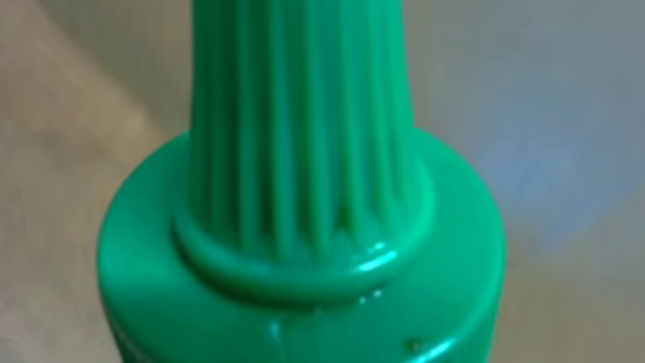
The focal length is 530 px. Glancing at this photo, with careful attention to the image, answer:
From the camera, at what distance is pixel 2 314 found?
0.792 feet

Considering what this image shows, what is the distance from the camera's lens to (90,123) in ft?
1.11

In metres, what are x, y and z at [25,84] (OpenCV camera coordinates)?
(-0.187, -0.061, 0.337)

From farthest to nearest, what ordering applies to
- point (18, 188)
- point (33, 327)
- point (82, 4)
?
point (82, 4) → point (18, 188) → point (33, 327)

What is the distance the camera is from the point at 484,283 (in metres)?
0.06

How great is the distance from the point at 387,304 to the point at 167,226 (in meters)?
0.03

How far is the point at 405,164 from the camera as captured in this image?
0.06 metres

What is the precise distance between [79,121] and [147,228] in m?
0.31

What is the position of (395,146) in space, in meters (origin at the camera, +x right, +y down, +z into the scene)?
(0.008, -0.004, 0.060)

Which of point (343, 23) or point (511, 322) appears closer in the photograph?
point (343, 23)

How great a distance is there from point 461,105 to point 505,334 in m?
0.14

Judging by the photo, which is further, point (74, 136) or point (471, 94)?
point (74, 136)

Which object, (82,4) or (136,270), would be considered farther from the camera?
(82,4)

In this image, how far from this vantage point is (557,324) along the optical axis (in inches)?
11.35

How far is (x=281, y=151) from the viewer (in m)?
0.05

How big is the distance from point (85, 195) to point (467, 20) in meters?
0.23

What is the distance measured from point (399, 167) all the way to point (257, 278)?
0.066 ft

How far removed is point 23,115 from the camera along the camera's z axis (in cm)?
32.1

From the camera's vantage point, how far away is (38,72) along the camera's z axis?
34.8 centimetres

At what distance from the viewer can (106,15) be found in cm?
39.3

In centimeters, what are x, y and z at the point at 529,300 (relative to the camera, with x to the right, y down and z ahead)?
(11.7, 6.7, 29.3)

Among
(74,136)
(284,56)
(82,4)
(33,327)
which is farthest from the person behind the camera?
(82,4)
